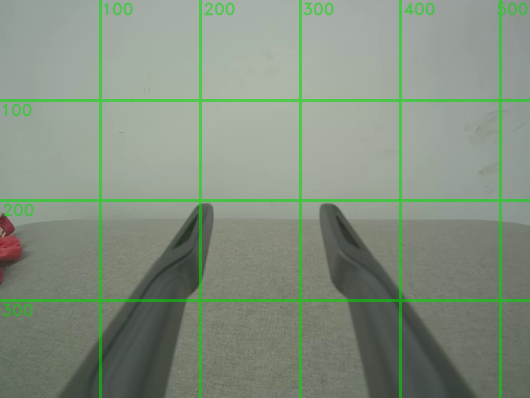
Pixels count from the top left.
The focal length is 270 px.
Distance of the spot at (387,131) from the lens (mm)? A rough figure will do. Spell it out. Five hundred sixty-nine millimetres
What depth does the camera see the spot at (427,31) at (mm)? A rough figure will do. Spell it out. Four hundred eighty-seven millimetres
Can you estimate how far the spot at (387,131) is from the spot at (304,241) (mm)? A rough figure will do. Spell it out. Three hundred thirty-three millimetres
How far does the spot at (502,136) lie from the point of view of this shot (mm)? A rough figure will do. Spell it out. Five hundred twenty-nine millimetres
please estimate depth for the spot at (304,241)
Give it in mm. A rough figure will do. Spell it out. Four hundred three millimetres
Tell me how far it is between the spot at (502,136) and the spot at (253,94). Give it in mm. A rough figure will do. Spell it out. Five hundred twenty-two millimetres
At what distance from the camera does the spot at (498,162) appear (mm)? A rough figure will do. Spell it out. Five hundred forty-nine millimetres
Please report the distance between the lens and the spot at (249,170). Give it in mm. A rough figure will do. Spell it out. Six hundred sixty-two millimetres
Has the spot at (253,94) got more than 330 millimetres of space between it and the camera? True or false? True
